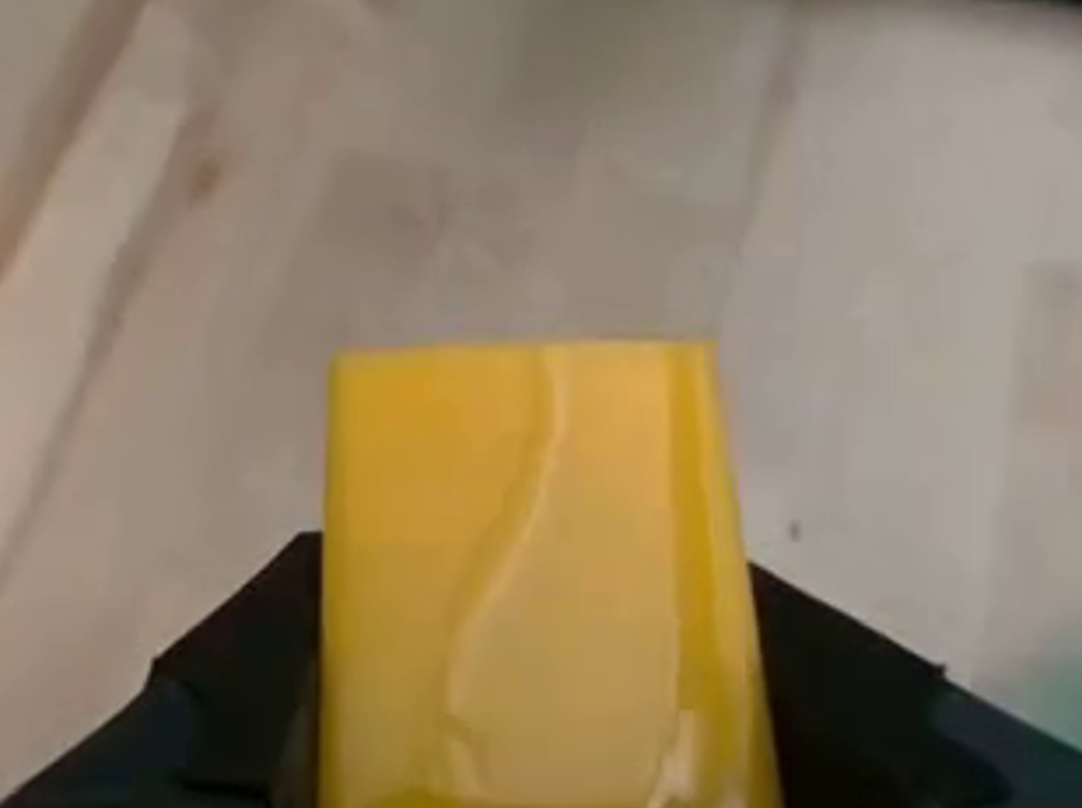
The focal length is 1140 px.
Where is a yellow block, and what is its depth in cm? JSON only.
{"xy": [544, 701], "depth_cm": 7.7}
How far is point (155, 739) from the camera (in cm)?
6.7
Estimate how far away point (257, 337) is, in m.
0.375
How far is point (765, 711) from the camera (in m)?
0.079
